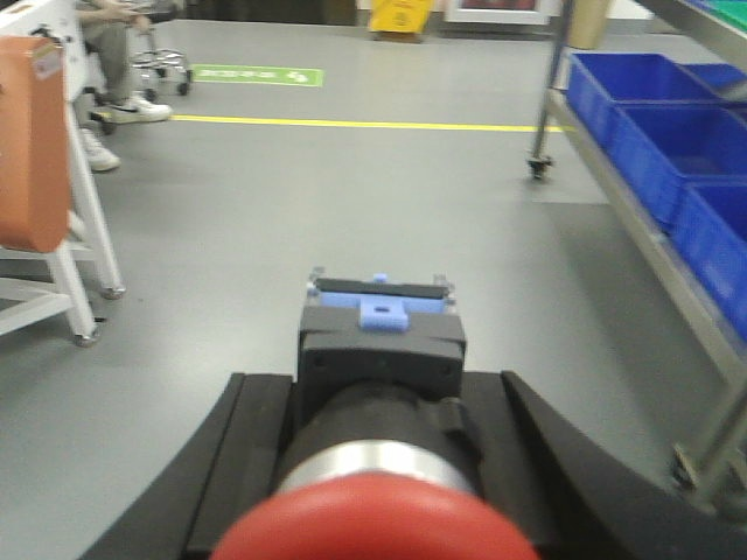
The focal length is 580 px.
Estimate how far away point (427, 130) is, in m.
2.817
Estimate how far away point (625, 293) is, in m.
1.866
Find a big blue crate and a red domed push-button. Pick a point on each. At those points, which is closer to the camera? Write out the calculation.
Big blue crate: pixel (647, 75), depth: about 211.0 cm
Red domed push-button: pixel (362, 516), depth: about 6.4 cm
Depths: 6.4 < 211.0
Closer: red domed push-button
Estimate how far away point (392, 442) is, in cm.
8.8
